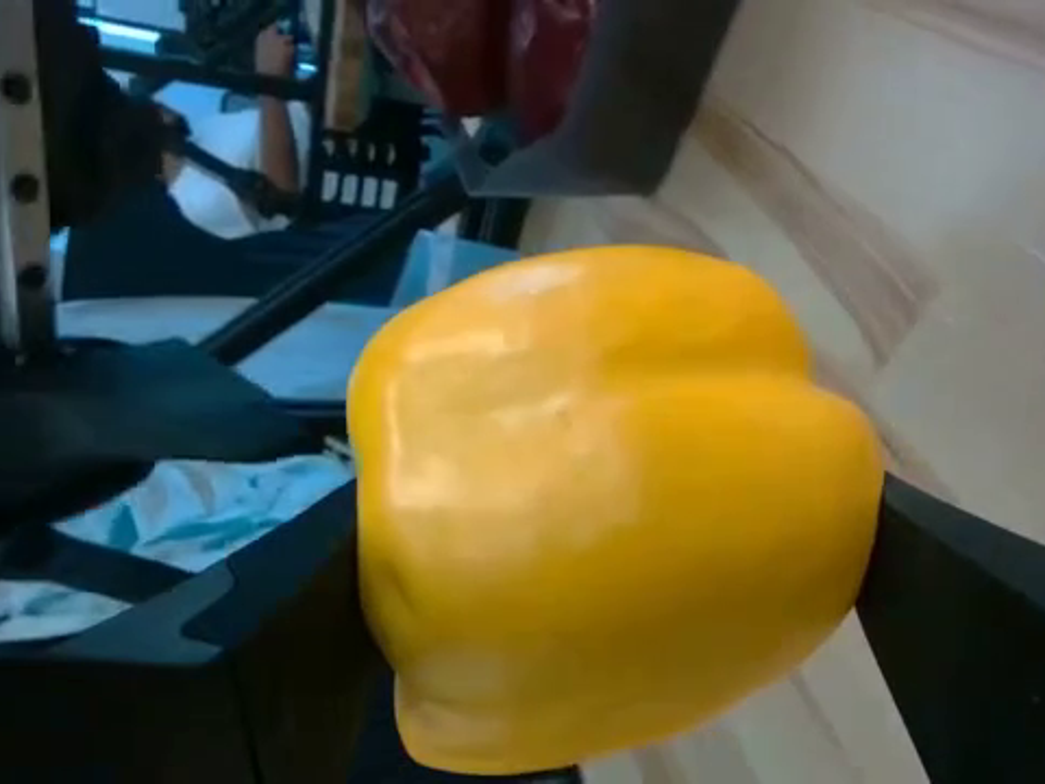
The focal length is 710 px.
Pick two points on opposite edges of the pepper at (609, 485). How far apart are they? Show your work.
True size ~ 6.9 cm
Endpoints: (544, 254), (680, 732)
Apparent size = sqrt((680 - 544)**2 + (732 - 254)**2) = 497 px
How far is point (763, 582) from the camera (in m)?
0.09
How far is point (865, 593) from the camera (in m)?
0.10
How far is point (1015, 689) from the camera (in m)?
0.07
